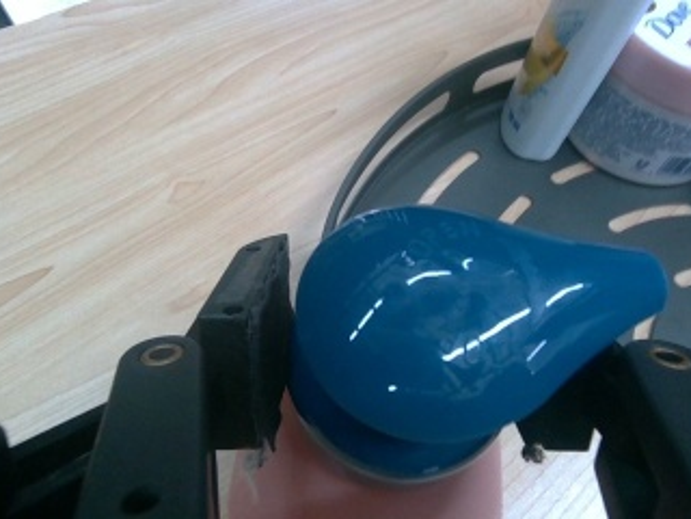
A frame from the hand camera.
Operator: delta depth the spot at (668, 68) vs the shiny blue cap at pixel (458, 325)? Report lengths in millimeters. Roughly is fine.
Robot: 144
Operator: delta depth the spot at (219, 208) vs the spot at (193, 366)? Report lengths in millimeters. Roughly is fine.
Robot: 177
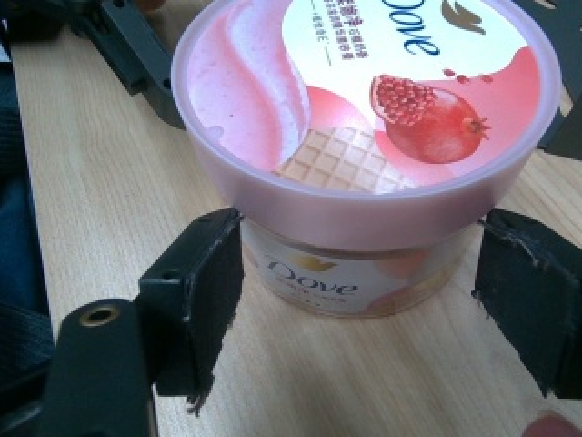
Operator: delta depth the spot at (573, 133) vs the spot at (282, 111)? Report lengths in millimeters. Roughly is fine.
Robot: 73
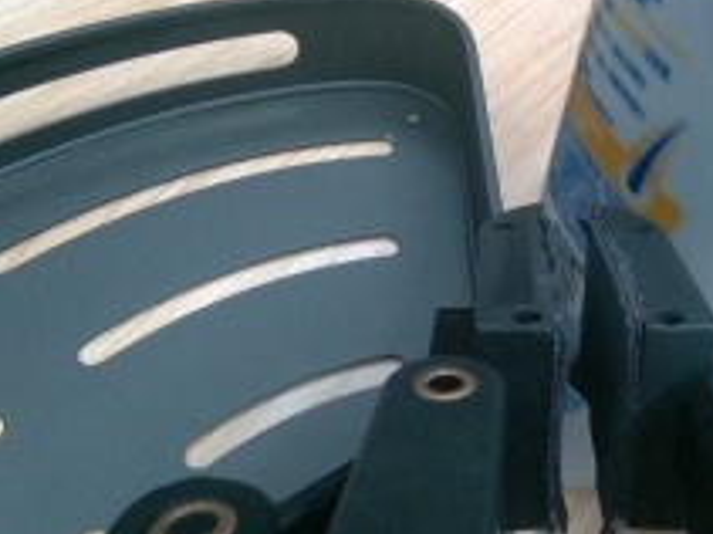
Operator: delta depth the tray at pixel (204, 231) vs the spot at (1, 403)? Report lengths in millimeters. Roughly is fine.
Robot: 29
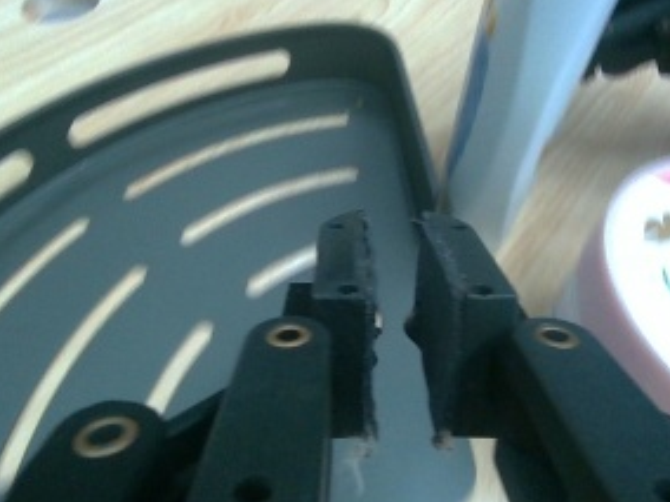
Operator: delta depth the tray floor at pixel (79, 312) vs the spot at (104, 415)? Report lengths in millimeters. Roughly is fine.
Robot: 144
